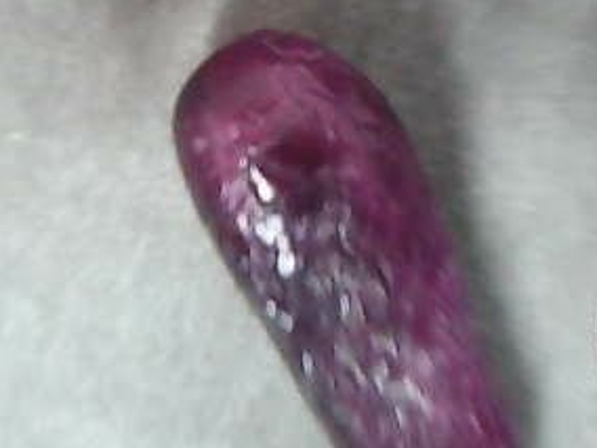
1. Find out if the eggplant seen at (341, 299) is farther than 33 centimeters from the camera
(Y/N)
N
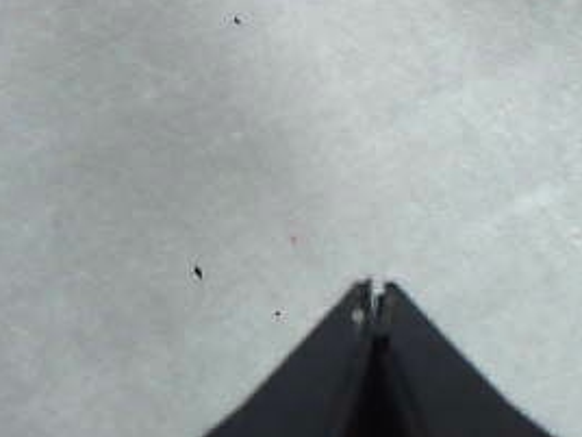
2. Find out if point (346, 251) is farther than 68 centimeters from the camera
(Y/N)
N
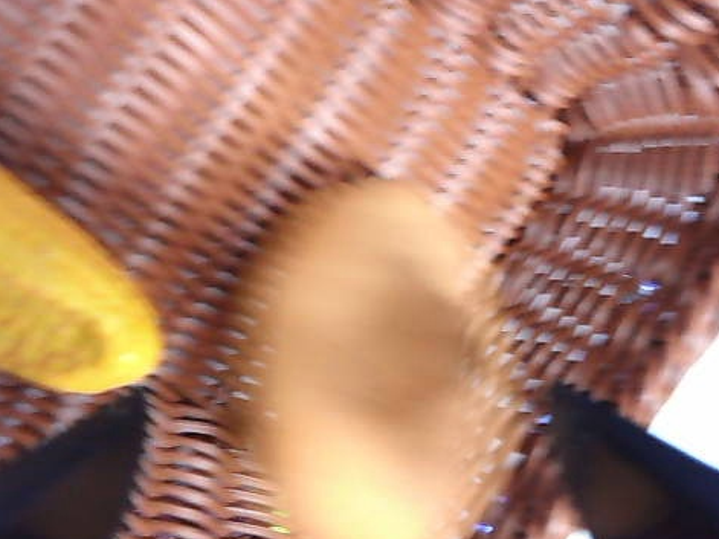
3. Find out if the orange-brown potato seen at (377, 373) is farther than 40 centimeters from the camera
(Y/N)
N
